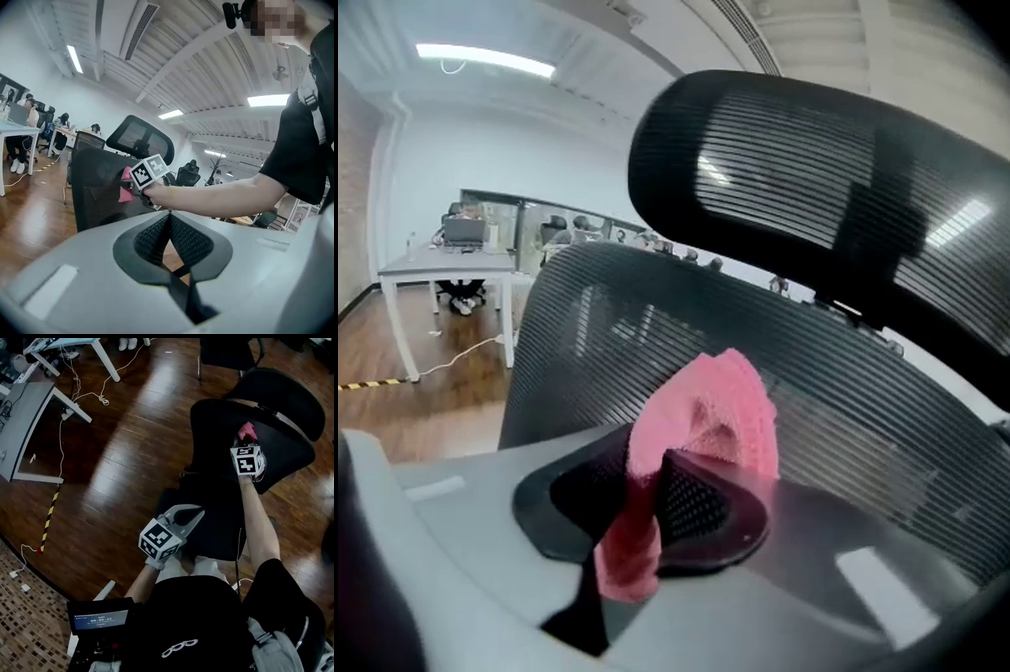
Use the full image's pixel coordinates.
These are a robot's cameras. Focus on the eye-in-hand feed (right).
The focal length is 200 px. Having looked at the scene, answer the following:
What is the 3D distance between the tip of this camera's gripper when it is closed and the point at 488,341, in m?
1.923

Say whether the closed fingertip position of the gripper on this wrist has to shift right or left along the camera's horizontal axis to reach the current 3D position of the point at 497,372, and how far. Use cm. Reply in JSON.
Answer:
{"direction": "left", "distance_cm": 119.4}

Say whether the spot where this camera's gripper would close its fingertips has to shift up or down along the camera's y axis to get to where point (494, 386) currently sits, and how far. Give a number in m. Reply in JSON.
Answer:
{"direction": "down", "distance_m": 0.289}

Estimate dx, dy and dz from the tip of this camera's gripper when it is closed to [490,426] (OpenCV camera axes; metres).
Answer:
(-0.936, 0.455, 0.640)

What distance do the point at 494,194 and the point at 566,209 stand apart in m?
1.171

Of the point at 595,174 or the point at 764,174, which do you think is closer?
the point at 764,174

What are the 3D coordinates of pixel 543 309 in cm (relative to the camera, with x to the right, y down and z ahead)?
(-11.9, -2.5, 15.8)

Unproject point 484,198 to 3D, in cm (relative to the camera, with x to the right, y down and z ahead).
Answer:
(-255.1, -192.3, 164.9)

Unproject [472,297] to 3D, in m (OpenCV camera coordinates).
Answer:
(-2.186, -0.421, 1.505)

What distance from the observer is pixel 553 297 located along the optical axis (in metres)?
0.156

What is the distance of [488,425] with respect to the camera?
74.1 cm

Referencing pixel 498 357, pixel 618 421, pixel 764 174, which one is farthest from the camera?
pixel 498 357

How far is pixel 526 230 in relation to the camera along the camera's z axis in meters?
2.388

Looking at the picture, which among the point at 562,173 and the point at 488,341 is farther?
the point at 562,173

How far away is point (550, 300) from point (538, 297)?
19 mm

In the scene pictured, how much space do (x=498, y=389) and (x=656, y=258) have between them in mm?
1424

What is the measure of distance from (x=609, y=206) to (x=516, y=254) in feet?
5.937

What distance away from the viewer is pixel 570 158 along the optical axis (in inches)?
84.19

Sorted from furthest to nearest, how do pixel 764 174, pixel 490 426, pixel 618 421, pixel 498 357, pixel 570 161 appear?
pixel 570 161, pixel 498 357, pixel 490 426, pixel 618 421, pixel 764 174

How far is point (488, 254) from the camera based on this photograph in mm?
974

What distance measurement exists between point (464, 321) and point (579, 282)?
222.8cm

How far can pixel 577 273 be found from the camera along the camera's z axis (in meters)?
0.151

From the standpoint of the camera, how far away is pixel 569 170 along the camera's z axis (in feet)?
7.382

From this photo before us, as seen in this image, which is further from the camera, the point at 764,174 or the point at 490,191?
the point at 490,191

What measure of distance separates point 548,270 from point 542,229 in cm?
278.8

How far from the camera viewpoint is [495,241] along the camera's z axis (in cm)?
119.1

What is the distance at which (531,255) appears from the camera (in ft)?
8.704
